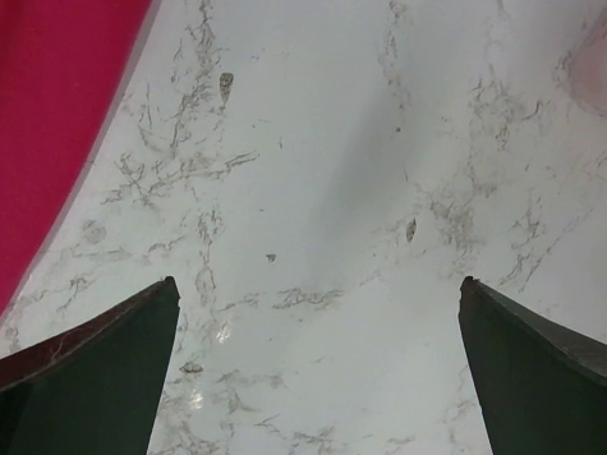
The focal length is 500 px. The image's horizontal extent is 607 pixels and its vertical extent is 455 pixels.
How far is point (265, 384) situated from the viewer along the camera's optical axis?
30.0cm

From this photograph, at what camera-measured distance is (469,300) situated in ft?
0.458

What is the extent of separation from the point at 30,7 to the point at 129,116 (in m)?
0.064

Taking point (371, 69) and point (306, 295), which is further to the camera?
point (306, 295)

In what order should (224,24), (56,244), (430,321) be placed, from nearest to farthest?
(224,24), (56,244), (430,321)

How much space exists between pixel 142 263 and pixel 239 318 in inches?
2.45

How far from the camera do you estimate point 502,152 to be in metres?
0.277

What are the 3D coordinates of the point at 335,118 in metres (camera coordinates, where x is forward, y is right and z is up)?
(0.267, 0.017, 0.058)

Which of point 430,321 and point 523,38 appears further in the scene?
point 430,321

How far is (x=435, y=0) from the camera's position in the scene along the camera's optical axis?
0.840 feet

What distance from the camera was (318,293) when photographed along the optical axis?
289 mm

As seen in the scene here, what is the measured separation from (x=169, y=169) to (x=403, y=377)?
0.605 ft

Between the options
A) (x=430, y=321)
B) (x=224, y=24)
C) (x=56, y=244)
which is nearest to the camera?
(x=224, y=24)

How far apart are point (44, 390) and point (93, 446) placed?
2.4 centimetres

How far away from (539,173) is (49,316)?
0.289 m

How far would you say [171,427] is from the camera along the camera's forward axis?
30.3cm

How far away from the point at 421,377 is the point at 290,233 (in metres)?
0.123

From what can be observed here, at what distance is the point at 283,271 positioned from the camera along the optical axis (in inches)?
11.21

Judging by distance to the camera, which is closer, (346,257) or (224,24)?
(224,24)

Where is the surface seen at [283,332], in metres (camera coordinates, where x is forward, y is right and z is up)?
(0.293, -0.012, -0.062)

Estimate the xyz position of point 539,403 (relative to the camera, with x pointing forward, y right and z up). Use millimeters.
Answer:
(94, 46, -34)

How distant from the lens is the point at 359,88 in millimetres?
264

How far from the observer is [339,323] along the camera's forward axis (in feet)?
0.965
